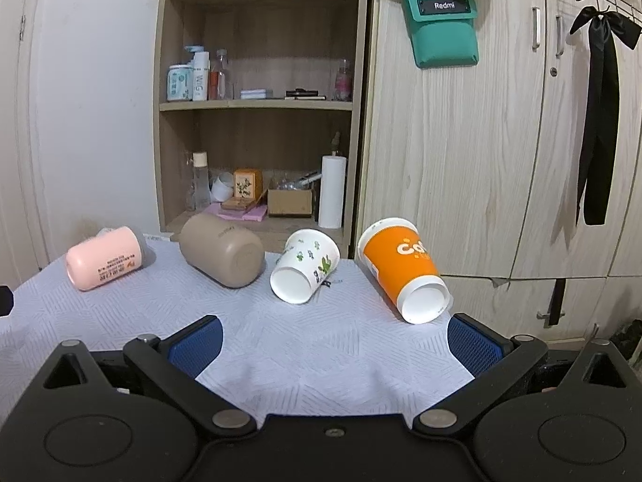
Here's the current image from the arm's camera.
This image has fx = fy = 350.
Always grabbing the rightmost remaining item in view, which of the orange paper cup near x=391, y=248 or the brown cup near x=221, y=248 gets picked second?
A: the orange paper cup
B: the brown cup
B
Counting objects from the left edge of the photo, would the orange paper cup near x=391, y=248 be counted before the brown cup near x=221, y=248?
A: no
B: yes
A
